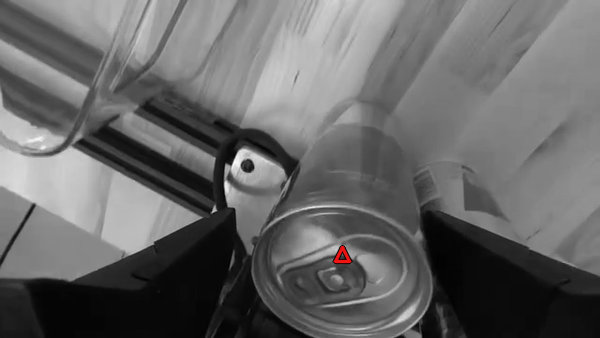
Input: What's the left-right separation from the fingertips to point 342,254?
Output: 0.001 m to the right.
